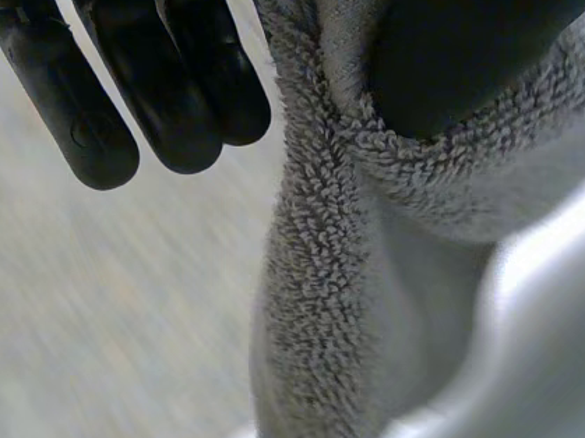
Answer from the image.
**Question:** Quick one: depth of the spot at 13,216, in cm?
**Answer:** The spot at 13,216 sits about 52.2 centimetres away.

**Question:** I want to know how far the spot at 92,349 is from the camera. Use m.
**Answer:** Around 0.550 metres.

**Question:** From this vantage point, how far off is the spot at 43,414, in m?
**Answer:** Roughly 0.542 metres from the viewpoint.

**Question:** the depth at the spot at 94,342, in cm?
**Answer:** Close to 55.0 centimetres.

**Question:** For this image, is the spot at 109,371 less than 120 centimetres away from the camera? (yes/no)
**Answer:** yes

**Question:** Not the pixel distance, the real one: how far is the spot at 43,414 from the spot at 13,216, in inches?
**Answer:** roughly 7.9 inches

